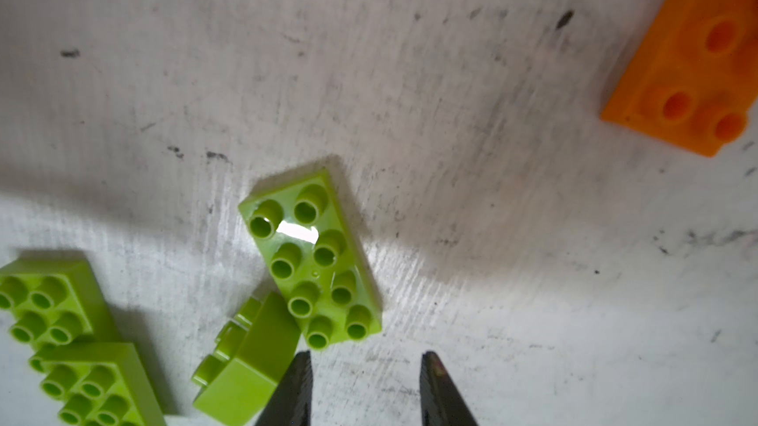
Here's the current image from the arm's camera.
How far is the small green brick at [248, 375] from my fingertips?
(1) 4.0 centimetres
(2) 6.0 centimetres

1

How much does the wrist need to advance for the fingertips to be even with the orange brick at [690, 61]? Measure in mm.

27 millimetres

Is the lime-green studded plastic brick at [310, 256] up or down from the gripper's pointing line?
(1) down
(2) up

2

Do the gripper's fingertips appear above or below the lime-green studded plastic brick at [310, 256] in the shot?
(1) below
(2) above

1

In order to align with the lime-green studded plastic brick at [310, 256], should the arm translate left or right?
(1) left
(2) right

1

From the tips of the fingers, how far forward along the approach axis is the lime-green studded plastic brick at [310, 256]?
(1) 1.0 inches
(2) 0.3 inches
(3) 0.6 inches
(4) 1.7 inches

1

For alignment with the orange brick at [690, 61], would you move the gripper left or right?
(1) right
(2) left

1

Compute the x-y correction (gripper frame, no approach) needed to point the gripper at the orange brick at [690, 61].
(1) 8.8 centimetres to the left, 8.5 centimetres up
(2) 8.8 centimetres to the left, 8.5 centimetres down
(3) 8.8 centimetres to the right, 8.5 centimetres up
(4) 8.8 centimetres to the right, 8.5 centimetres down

3

